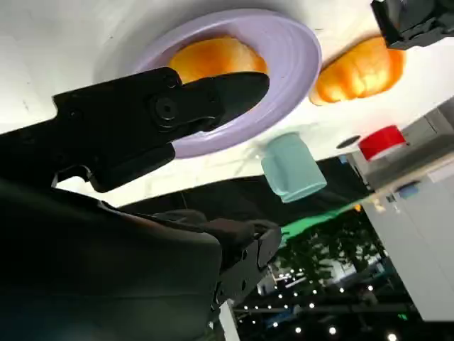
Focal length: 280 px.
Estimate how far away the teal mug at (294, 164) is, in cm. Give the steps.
Physical size ≈ 8.3 cm
Opposite edges: (267, 180), (311, 156)
Apparent size = sqrt((311 - 267)^2 + (180 - 156)^2) = 50 px
Distance = focal length * physical size / apparent size = 280 * 8.3 / 50 = 46.5 cm
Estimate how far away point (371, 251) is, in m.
3.808
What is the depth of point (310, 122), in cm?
45.0
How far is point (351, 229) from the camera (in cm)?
394.6
